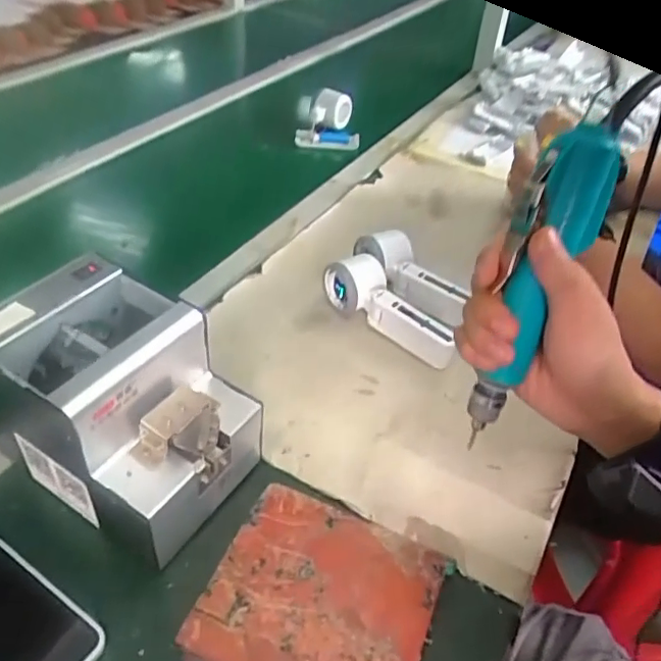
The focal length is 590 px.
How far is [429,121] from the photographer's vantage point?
1049 mm

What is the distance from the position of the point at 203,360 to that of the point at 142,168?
0.713m

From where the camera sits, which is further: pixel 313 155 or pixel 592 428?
pixel 313 155

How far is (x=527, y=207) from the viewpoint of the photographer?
34.3 centimetres

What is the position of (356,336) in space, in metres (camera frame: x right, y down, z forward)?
(0.028, 0.006, 0.644)

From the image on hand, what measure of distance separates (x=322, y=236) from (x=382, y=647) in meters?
0.505

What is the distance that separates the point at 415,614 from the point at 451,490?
0.135 m

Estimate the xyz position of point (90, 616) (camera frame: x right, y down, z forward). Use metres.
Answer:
(-0.163, 0.194, 0.402)

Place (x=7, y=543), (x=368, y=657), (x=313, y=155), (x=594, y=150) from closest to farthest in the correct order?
(x=594, y=150) → (x=368, y=657) → (x=7, y=543) → (x=313, y=155)

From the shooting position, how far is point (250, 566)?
0.406 meters

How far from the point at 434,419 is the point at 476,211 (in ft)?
1.304

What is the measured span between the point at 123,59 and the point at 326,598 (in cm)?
142.9

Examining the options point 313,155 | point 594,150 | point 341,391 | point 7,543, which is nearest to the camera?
point 594,150

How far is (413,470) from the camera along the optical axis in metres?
0.518

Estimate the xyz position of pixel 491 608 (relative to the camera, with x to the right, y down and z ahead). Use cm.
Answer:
(11.8, 20.5, 43.7)

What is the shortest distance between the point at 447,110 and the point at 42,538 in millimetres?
950

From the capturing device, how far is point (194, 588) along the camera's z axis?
43.4 centimetres

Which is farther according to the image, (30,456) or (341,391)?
(341,391)

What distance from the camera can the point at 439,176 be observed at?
2.979ft

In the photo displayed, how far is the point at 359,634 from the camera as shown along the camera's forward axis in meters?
0.377

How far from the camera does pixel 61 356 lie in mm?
451

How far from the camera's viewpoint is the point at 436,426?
21.95 inches

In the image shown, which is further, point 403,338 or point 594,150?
point 403,338
